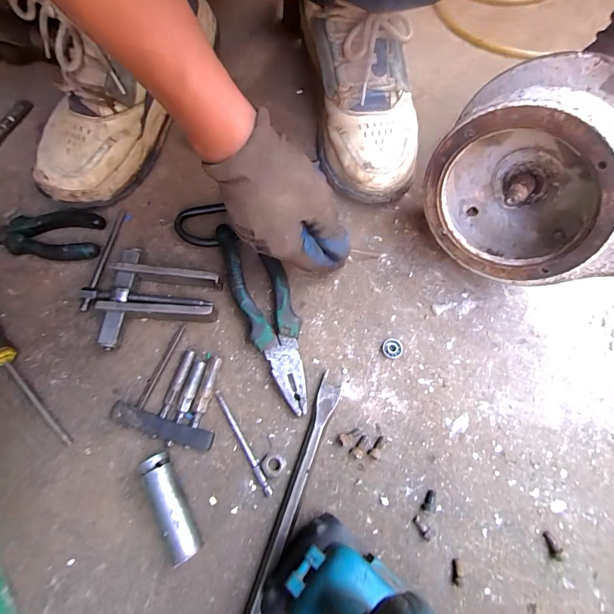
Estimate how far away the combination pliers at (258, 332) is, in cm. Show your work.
Edges: (221, 225), (301, 416)
Actual size across the view ≈ 19.7 cm
Size in pixels = √((301 − 221)² + (416 − 225)²) = 207 px
Focal length ≈ 370 px
Distance = focal length × actual size / size in pixels = 370 × 19.7 / 207 = 35.2 cm
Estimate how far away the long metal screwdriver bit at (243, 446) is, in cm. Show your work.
Edges: (218, 390), (270, 496)
Actual size across the view ≈ 10.3 cm
Size in pixels = √((270 − 218)² + (496 − 390)²) = 118 px
Distance = focal length × actual size / size in pixels = 370 × 10.3 / 118 = 32.3 cm
